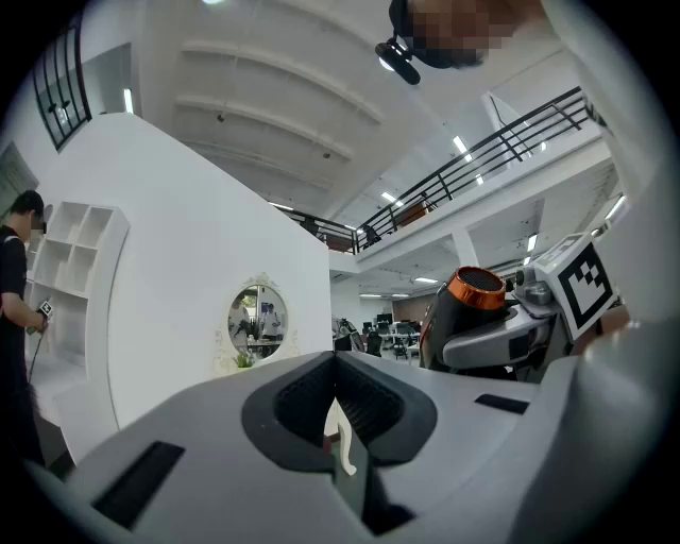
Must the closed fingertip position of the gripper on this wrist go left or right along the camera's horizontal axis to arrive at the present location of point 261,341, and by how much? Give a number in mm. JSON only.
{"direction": "left", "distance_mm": 584}

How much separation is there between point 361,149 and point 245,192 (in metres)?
4.469

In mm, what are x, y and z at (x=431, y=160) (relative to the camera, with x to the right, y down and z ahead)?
(2856, -3369, 3834)

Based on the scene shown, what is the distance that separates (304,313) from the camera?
1355 millimetres

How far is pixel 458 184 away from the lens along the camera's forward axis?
2.762 metres

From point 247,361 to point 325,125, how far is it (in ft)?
17.743

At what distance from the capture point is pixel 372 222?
437.0 cm

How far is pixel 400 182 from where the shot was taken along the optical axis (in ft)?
15.650

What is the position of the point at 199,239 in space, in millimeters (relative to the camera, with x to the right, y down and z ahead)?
(-1060, -253, 994)

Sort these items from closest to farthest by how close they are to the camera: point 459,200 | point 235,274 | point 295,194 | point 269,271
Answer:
point 235,274 < point 269,271 < point 459,200 < point 295,194

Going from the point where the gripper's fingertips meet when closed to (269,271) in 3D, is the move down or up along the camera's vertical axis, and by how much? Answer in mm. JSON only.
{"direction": "up", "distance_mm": 61}

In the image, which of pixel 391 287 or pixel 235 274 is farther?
pixel 391 287

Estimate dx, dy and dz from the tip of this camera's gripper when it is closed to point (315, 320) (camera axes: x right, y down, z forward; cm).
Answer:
(-20.9, 38.2, 129.6)

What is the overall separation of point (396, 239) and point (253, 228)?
8.944 feet

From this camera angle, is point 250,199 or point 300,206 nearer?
point 250,199

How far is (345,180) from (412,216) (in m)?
2.956

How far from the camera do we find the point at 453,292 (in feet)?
0.432

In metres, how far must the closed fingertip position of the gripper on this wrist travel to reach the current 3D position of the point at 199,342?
1.243

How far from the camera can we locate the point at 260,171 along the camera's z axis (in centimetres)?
436.4

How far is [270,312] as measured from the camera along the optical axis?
3.963 ft

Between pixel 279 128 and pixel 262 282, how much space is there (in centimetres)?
462.1

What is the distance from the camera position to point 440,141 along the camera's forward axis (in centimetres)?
325.1

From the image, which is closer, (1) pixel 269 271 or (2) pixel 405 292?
(1) pixel 269 271

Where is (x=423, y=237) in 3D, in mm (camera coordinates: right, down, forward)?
(1566, -636, 2667)

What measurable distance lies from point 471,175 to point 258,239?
14.654 feet

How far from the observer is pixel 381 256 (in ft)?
11.783

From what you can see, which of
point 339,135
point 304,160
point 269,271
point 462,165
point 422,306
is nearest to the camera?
point 269,271
